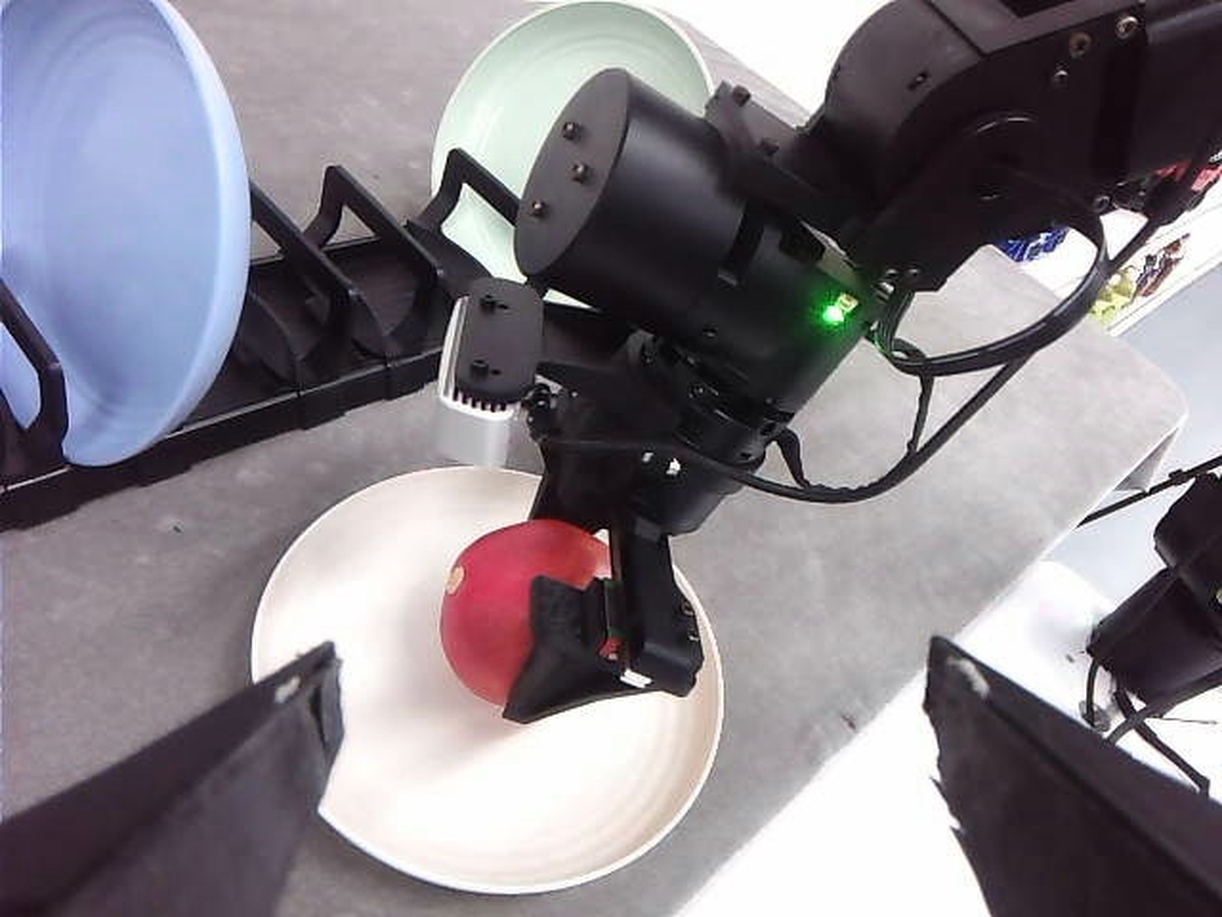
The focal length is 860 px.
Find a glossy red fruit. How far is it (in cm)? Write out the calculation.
Pixel: (485, 610)
Endpoints: (453, 665), (567, 524)
Size in pixels = √((567 − 453)² + (665 − 524)²) = 181 px
Physical size ≈ 6.7 cm
Distance = focal length × physical size ÷ size in pixels = 860 × 6.7 ÷ 181 = 31.8 cm
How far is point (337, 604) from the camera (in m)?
0.382
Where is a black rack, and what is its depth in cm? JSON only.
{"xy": [340, 329], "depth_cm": 44.2}
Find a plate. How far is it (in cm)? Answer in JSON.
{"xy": [472, 801], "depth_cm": 34.9}
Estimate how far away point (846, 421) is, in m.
0.626
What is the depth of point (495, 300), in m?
0.269
